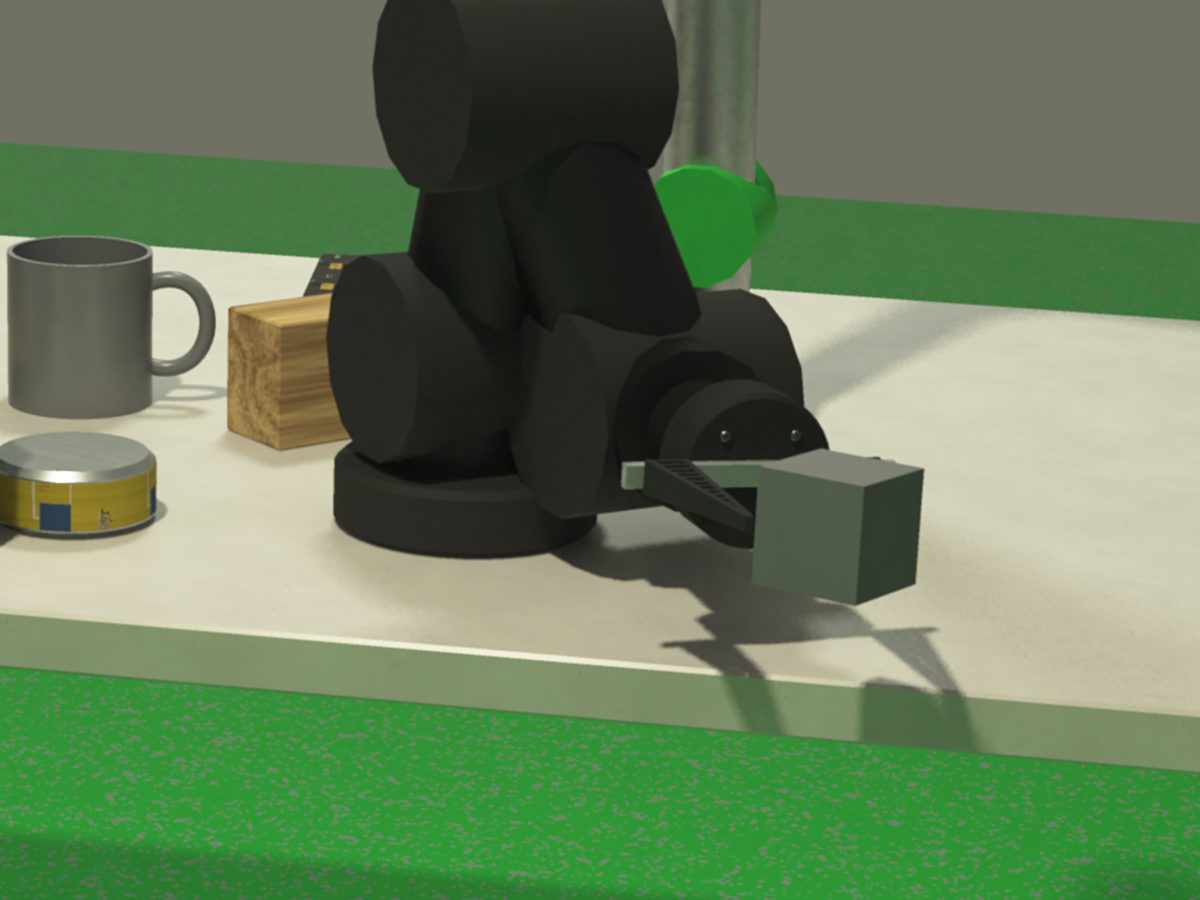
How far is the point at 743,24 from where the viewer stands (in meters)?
1.776

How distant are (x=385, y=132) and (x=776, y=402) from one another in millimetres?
261

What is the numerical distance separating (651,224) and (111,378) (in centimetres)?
41.3

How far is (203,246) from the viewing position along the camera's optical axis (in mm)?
5505

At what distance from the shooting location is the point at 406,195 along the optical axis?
236.64 inches

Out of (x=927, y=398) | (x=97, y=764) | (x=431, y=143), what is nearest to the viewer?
(x=431, y=143)

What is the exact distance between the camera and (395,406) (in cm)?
161.4

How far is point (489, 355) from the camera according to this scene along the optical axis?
5.276ft

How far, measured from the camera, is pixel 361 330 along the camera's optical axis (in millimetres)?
1639

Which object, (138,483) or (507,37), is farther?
(138,483)

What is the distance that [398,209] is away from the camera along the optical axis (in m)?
5.881

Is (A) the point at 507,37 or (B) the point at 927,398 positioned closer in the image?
(A) the point at 507,37

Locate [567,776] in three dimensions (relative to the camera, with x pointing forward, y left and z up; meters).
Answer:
(3.189, 0.032, -0.322)

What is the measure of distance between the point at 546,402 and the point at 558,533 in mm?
76

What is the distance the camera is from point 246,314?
1.805 meters

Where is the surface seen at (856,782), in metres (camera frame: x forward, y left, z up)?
(3.205, -0.255, -0.330)

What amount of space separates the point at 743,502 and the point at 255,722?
74.28 inches
